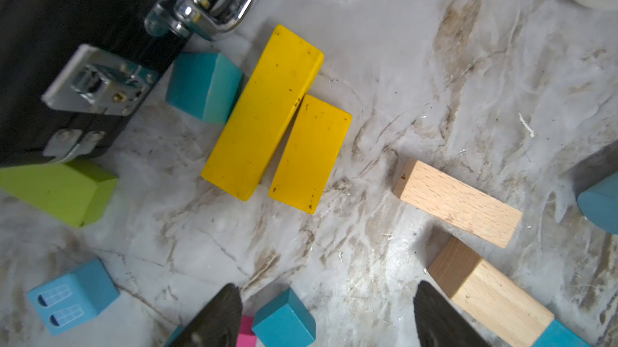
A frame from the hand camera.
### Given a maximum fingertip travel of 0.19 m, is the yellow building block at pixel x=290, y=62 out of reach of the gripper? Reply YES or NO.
NO

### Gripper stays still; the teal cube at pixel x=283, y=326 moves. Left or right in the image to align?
right

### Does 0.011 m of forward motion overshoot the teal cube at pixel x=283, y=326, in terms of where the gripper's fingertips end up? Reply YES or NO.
NO

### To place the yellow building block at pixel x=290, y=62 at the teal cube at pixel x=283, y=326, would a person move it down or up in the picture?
down

